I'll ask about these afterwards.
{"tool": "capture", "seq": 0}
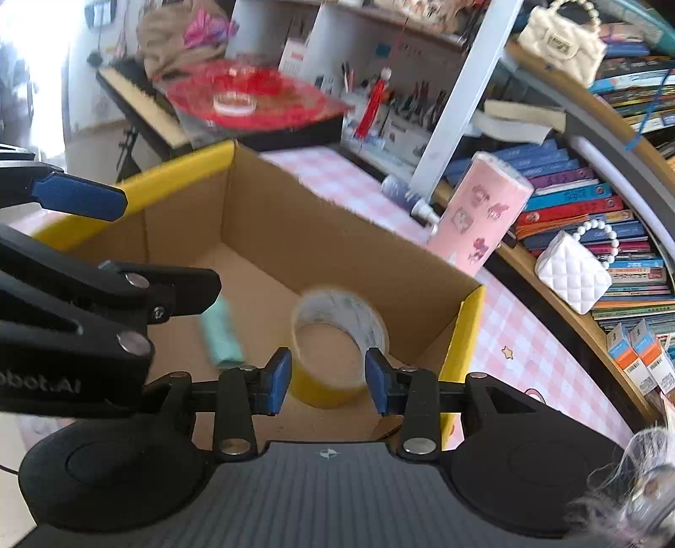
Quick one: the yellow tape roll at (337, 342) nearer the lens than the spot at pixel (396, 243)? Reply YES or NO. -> NO
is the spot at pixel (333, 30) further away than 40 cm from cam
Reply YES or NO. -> YES
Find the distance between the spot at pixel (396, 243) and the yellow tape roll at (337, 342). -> Roughly 10.8 cm
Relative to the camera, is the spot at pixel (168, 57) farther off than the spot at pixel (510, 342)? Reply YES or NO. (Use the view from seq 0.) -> YES
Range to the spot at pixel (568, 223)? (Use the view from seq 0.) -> Roughly 38.1 cm
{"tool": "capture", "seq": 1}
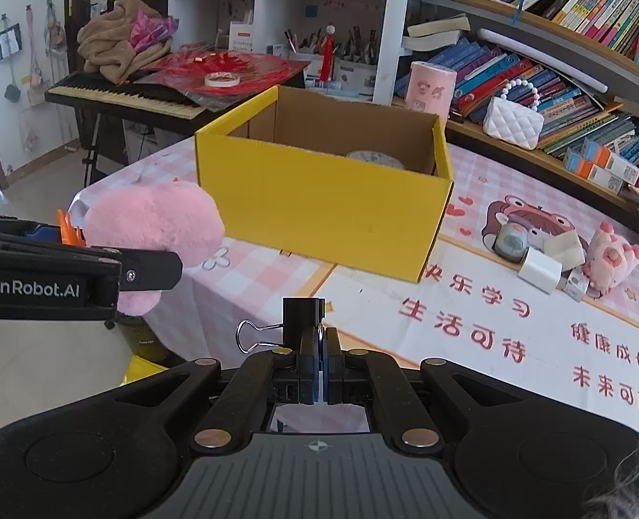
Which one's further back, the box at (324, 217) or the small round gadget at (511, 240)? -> The small round gadget
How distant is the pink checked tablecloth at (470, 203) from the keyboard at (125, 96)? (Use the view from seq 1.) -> Roughly 84.0 cm
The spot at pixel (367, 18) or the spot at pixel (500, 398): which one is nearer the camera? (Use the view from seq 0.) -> The spot at pixel (500, 398)
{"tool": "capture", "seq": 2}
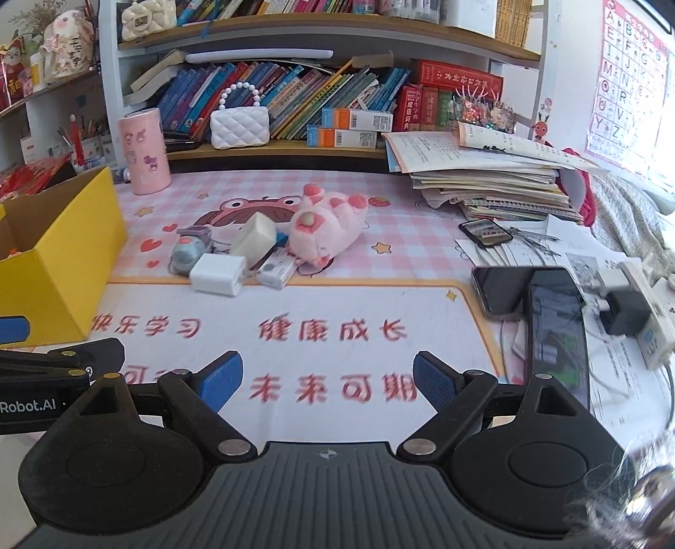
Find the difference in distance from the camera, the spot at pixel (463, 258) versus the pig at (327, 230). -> Roughly 6.2 cm
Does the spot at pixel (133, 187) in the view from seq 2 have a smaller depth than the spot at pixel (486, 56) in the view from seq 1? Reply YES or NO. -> YES
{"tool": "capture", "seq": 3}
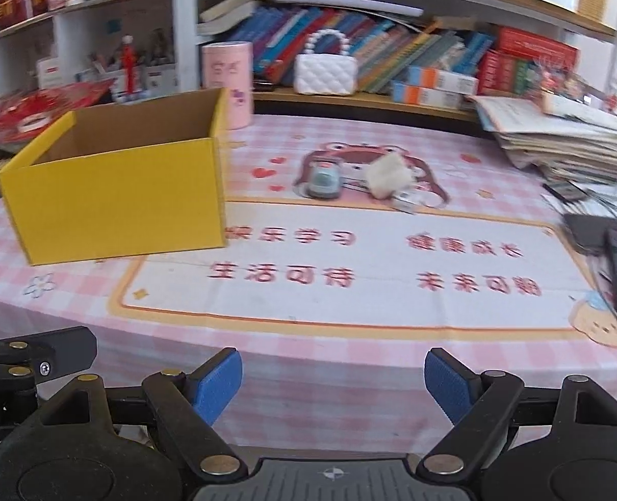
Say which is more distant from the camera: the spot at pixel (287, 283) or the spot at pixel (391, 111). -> The spot at pixel (391, 111)
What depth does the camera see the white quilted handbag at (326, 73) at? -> Roughly 72.2 cm
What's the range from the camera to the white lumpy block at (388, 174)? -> Roughly 45.5 cm
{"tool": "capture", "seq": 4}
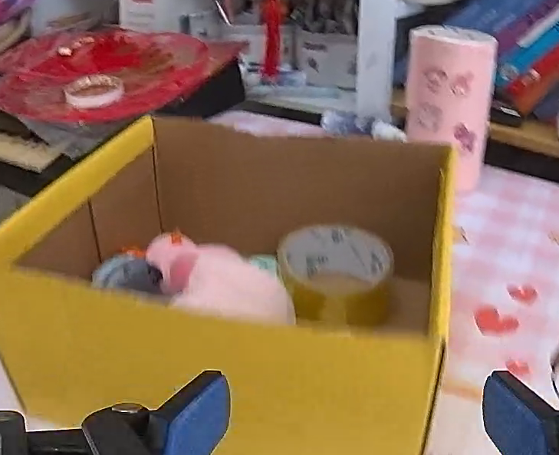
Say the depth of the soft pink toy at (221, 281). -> Roughly 32.0 cm
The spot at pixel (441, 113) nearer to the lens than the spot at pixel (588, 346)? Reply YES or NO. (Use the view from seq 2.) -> NO
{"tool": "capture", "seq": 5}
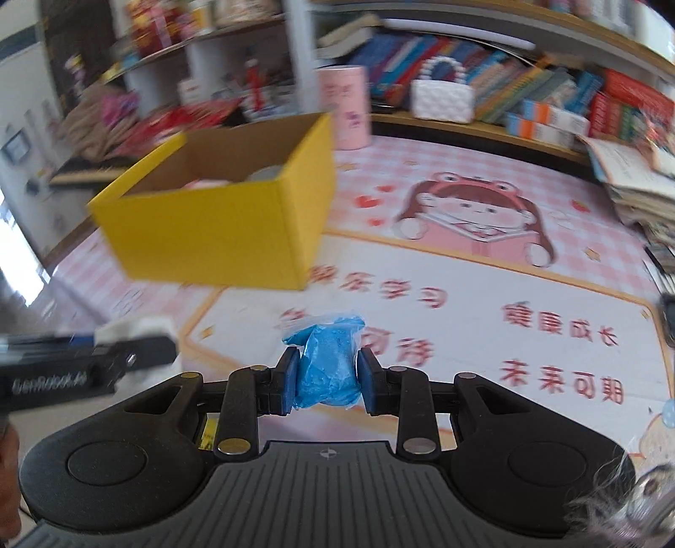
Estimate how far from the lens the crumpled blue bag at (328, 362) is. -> Roughly 12.9 cm
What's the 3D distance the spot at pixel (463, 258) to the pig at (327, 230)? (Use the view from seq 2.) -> Roughly 19.4 cm
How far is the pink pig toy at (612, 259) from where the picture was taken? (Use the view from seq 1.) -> Roughly 33.4 cm
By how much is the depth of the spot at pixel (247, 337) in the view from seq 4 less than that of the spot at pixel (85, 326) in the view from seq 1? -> 84.7 cm
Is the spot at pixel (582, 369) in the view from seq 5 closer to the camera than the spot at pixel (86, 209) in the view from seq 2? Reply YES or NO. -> YES
